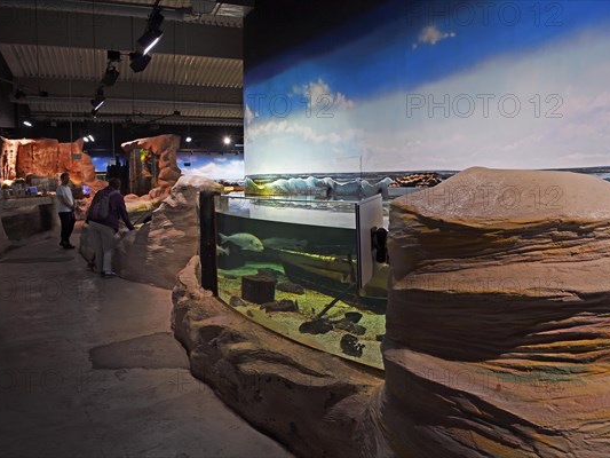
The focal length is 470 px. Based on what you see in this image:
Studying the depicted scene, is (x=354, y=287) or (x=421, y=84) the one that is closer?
(x=354, y=287)

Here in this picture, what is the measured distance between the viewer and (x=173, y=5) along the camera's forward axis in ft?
33.5

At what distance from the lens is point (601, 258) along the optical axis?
59.4 inches

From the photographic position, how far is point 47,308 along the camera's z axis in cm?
519

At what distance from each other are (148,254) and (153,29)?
3.99m

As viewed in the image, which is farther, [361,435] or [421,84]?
[421,84]

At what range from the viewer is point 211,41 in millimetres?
12728

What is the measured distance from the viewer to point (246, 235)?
390 centimetres

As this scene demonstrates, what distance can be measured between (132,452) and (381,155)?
190 inches

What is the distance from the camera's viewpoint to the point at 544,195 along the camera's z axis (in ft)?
5.27

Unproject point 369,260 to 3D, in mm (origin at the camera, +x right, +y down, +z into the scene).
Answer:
(251, 124, 1875)

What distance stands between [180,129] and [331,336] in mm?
21983

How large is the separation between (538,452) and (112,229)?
6.60 metres

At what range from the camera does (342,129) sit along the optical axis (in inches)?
278

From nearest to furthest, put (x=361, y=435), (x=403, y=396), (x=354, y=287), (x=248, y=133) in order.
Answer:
1. (x=403, y=396)
2. (x=361, y=435)
3. (x=354, y=287)
4. (x=248, y=133)

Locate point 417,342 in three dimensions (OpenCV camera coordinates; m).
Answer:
(0.41, 0.41, 1.74)

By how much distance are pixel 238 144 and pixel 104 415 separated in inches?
831

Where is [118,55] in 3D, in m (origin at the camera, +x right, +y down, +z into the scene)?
(-3.99, -3.71, 10.03)

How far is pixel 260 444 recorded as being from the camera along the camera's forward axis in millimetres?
2702

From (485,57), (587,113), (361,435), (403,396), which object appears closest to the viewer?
(403,396)

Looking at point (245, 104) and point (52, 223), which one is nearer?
point (245, 104)

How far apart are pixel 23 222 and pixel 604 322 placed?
11.6 meters

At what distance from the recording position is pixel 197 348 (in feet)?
11.9
